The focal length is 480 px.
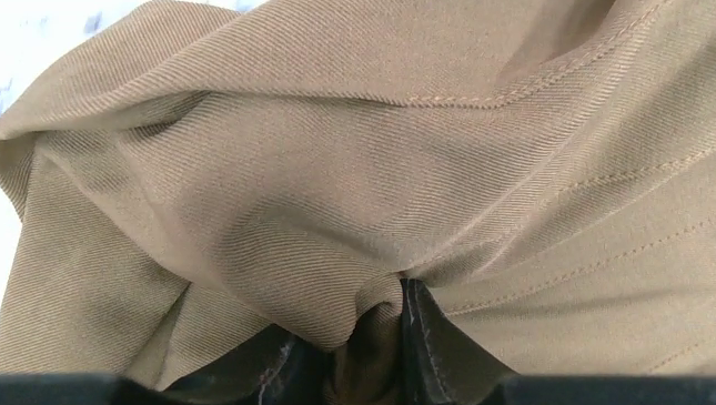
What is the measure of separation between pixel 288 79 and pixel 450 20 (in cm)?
3.6

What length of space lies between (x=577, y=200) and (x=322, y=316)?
0.252 ft

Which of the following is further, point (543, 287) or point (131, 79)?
point (543, 287)

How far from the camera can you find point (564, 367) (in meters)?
0.151

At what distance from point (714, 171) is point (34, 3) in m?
0.199

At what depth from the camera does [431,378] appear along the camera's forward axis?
72 millimetres

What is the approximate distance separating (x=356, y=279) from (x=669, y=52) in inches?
3.84

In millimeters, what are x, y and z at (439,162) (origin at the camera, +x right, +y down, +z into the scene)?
(17, -8, 98)

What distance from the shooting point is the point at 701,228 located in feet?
0.497

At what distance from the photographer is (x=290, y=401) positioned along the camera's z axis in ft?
0.256

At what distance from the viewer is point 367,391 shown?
0.112 m

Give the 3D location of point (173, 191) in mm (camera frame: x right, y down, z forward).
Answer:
(-33, -2, 90)

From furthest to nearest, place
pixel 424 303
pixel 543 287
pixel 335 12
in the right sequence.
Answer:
pixel 543 287 → pixel 424 303 → pixel 335 12

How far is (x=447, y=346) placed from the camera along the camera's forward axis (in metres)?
0.088

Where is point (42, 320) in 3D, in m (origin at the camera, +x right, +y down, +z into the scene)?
(-0.069, 0.026, 0.108)

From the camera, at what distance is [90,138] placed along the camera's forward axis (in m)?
0.098

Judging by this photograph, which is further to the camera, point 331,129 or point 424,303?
point 424,303

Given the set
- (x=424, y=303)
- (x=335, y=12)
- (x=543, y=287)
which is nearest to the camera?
(x=335, y=12)

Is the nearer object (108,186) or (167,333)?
(108,186)

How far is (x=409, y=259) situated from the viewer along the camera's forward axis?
0.348 feet

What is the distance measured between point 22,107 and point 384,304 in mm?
82

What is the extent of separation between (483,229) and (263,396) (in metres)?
0.068

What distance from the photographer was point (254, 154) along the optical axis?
0.091 m
